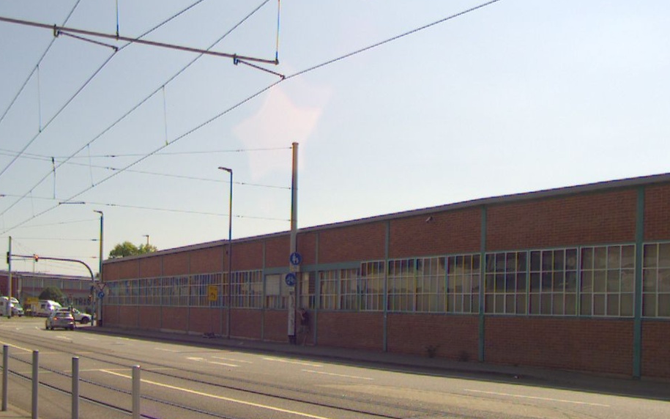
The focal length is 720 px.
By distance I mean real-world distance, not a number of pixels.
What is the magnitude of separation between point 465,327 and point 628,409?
1331cm

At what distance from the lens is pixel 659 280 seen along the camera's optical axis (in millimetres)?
21253

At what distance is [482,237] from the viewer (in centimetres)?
2520

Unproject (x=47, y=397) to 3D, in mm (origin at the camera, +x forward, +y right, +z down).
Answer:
(10706, -4548, 2847)

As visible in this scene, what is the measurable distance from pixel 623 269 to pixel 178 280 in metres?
30.8

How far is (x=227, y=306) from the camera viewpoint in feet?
132

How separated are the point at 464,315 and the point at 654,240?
641 cm

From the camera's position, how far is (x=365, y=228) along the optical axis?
30.5 m

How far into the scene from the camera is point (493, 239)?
24920mm

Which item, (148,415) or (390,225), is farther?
(390,225)

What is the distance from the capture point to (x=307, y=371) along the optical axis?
720 inches

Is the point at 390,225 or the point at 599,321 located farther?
the point at 390,225

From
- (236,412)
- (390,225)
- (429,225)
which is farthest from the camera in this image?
(390,225)

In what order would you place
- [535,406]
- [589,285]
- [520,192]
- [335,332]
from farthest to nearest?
[335,332] > [520,192] > [589,285] > [535,406]

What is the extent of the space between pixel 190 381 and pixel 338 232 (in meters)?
18.8

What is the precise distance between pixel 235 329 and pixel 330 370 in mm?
21365

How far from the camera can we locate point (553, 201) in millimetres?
23495

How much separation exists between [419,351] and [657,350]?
8.19 metres

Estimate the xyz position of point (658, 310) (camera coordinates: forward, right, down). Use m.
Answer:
(20.82, 8.44, 2.66)

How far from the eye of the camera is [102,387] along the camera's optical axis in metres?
12.2

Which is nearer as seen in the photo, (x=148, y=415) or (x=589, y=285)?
(x=148, y=415)

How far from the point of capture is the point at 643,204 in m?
21.5

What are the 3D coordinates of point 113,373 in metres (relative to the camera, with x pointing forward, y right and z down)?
(14.47, -4.65, 3.30)
